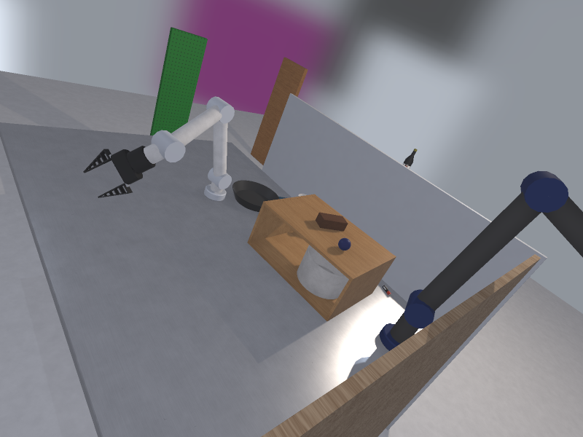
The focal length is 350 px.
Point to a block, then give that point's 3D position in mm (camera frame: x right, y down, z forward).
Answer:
(331, 221), at (147, 12, 1297)

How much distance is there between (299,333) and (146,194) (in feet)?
2.71

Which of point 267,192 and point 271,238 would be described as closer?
point 271,238

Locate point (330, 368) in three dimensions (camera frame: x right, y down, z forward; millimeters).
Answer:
(114, 439, 1023)

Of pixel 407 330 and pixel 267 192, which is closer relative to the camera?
pixel 407 330

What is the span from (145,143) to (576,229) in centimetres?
176.4

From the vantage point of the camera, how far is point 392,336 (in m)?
1.19

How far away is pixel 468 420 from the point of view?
89.95 inches

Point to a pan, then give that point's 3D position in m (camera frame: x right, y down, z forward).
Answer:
(252, 194), at (-0.195, -0.118, 1.750)

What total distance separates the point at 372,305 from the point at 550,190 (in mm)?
721

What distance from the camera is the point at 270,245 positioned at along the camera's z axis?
142.5 centimetres

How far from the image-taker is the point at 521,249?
1460 mm

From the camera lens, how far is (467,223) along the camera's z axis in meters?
1.60

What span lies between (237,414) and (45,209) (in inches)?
34.82

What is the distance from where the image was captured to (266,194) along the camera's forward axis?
178.5 cm

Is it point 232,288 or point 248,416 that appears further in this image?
point 232,288

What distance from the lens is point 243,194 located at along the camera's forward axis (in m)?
1.71

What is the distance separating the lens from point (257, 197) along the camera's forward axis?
5.724 feet

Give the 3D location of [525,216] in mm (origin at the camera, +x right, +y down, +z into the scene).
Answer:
(607, -5, 909)
